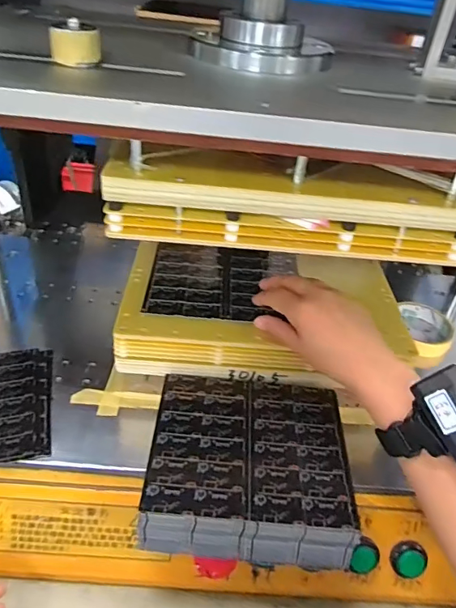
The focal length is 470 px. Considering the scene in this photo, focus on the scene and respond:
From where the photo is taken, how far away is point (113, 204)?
36.7cm

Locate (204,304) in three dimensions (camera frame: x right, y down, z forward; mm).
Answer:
(-24, 1, 478)

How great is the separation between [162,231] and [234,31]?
0.195 metres

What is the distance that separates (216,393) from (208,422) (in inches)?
1.38

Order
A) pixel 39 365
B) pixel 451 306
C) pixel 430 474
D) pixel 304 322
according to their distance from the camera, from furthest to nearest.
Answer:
1. pixel 451 306
2. pixel 39 365
3. pixel 304 322
4. pixel 430 474

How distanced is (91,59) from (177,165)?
9.9 centimetres

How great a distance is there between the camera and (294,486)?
1.240 feet

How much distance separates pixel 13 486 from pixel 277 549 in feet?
0.751

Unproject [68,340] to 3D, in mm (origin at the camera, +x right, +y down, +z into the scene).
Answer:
(-276, 63, 819)

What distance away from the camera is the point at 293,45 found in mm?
426

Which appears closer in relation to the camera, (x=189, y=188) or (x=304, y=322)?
(x=189, y=188)

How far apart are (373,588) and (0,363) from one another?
0.428 metres

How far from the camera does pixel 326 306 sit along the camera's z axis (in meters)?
0.404

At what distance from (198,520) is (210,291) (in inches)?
8.83

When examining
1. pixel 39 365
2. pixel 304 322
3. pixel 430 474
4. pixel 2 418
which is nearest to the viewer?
pixel 430 474

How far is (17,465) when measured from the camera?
16.20 inches

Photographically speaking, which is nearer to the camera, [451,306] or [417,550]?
[417,550]

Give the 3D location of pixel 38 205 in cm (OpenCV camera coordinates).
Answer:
(-28.6, -14.9, 71.2)

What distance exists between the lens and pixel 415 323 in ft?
2.113

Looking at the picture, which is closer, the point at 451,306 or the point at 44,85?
the point at 44,85

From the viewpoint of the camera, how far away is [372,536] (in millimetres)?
416

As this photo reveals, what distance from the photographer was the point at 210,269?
1.736ft

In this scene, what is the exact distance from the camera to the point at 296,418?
43.1 centimetres
